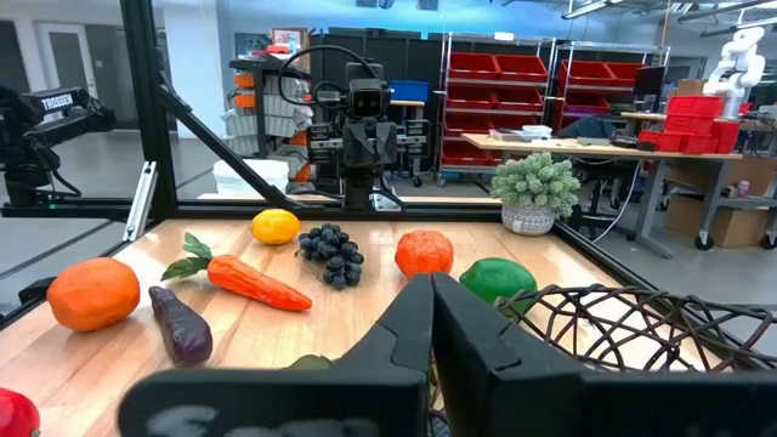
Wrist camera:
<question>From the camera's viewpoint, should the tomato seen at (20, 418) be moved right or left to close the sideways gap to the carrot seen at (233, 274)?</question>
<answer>right</answer>
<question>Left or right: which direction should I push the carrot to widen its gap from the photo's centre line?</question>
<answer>left</answer>
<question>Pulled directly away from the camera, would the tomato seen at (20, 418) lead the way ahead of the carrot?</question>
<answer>no</answer>
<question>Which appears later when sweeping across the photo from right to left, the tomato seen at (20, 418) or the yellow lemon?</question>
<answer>the tomato</answer>
